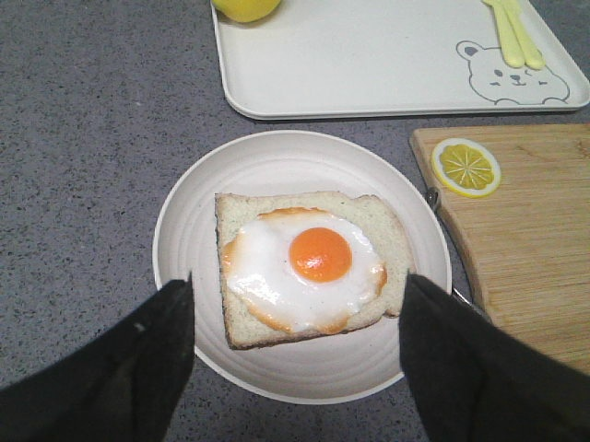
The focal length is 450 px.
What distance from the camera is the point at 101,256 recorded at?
0.996ft

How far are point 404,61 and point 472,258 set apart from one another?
229 millimetres

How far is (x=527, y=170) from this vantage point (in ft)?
1.275

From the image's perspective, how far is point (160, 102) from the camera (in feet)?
1.268

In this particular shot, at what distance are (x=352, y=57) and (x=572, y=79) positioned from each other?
0.239 meters

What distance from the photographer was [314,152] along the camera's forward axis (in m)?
0.361

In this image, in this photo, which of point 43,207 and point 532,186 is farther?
point 532,186

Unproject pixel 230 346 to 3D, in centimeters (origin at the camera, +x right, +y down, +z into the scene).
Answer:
(-4.0, 8.8, 27.4)

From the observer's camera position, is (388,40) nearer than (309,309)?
No

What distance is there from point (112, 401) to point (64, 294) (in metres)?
0.246

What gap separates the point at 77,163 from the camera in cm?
34.0

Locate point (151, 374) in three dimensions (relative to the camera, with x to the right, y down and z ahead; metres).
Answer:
(-0.027, 0.032, 0.084)

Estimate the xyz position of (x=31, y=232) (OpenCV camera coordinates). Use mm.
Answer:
(-177, 21, 305)

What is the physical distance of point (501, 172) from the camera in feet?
1.256

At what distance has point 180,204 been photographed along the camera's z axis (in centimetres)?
31.3

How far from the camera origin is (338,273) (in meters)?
0.296

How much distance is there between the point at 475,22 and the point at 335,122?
24.5cm

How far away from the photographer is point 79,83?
384 mm

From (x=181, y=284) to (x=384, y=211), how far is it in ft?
0.815

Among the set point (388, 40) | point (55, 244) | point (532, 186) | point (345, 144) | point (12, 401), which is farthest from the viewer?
point (388, 40)

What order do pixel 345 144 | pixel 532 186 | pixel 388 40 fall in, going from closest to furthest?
pixel 345 144 < pixel 532 186 < pixel 388 40

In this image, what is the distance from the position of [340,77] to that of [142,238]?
0.792 ft
